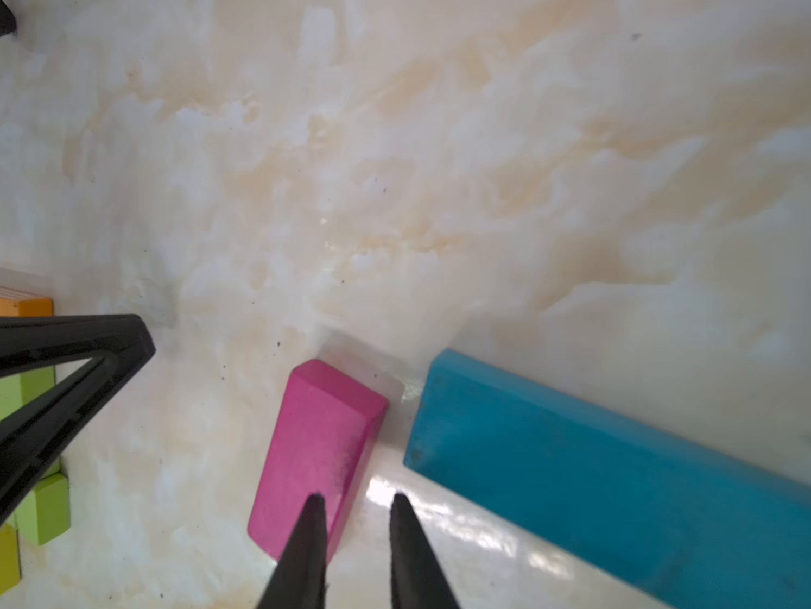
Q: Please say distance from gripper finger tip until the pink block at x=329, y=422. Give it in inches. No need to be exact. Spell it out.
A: One inch
